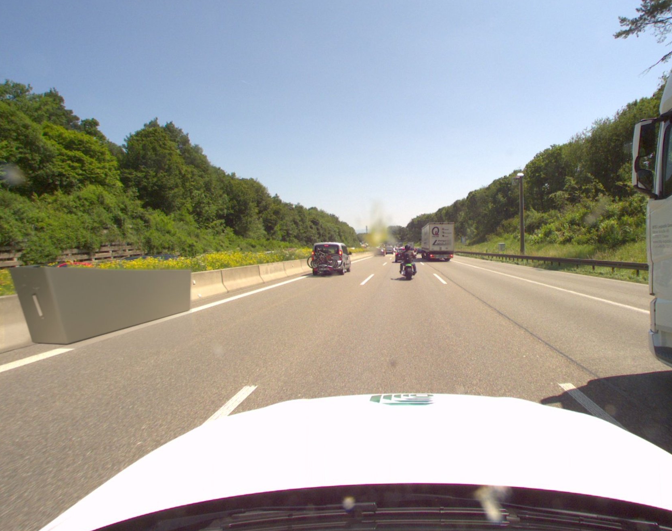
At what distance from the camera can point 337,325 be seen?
7.85m

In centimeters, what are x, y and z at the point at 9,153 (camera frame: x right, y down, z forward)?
(-2906, -1018, 4046)

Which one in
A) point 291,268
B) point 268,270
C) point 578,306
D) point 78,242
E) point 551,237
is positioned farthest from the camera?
point 78,242

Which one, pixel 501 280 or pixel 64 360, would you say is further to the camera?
pixel 501 280

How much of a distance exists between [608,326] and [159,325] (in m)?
8.79

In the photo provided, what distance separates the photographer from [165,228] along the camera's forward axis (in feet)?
174

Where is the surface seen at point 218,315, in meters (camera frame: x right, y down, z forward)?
(-2.58, 1.12, 9.65)

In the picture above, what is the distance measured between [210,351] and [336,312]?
11.8 ft

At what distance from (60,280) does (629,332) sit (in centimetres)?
1094

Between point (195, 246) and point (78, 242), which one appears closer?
point (78, 242)

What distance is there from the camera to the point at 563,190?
34.2 meters

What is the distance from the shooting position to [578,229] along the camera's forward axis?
31787 mm

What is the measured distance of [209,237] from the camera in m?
72.1

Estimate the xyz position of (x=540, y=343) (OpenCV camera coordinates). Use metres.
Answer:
(3.14, 1.18, 5.60)

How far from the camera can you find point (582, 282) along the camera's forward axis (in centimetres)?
1462

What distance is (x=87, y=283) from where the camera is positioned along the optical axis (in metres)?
9.65

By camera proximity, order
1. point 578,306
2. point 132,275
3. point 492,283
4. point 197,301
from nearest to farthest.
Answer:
point 578,306 → point 132,275 → point 197,301 → point 492,283

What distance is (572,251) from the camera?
2722cm

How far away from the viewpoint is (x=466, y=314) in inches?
331

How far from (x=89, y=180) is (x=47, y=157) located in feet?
13.4

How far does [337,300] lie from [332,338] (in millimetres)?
4848

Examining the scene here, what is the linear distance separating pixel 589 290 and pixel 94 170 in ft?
171

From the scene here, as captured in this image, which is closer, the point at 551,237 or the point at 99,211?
the point at 551,237
